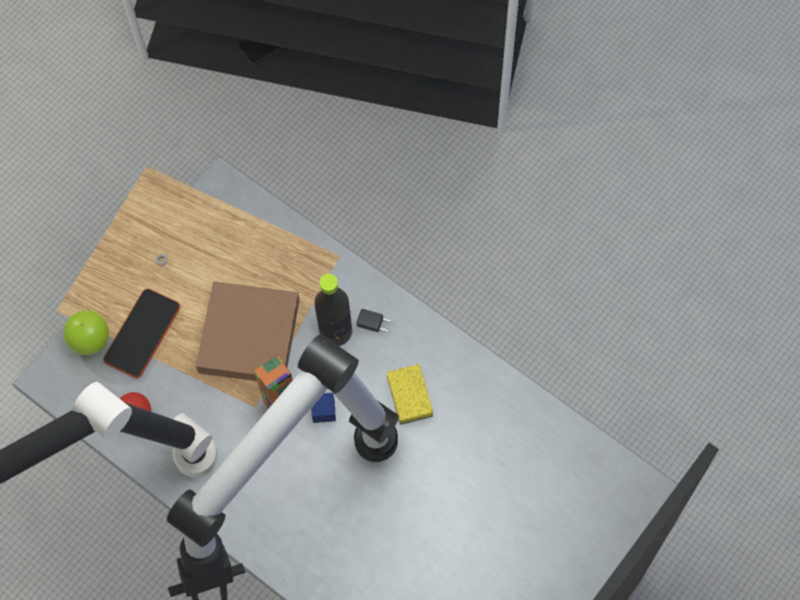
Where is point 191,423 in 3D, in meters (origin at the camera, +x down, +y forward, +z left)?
(0.206, 2.707, 0.348)

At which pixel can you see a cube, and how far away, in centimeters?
[324,409], 281.4 centimeters

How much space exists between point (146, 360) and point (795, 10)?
1997 millimetres

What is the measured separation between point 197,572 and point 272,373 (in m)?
0.42

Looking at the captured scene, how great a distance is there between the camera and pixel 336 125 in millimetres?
3913

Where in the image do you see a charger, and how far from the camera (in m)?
[371, 320], 2.898 m

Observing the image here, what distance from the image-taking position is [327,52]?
376.4cm

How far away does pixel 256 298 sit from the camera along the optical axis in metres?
2.89

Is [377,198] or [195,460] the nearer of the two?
[195,460]

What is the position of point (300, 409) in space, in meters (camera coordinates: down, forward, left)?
(0.152, 2.254, 0.138)

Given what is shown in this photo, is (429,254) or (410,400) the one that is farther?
(429,254)

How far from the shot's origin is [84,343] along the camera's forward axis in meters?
2.84

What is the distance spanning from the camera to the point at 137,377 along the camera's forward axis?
9.438ft

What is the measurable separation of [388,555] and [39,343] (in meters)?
1.30

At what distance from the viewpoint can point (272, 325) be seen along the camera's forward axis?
2.88 m

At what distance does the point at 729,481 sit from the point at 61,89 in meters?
1.84

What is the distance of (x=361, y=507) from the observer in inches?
109.88

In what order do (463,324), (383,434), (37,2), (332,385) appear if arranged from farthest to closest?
(37,2), (463,324), (383,434), (332,385)

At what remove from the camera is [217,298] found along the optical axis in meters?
2.90
